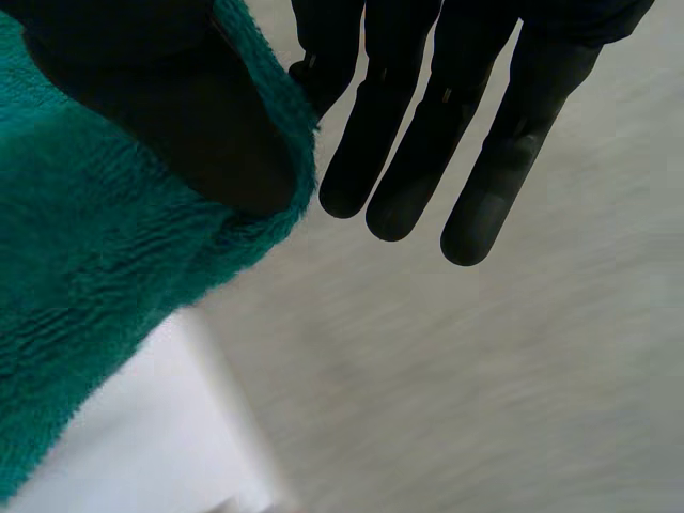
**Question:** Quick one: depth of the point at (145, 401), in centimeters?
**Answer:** 45.4 cm

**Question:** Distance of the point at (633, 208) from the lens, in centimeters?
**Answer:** 53.7 cm

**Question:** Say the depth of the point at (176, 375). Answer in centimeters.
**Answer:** 53.6 cm

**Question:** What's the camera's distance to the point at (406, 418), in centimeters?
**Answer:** 56.6 cm

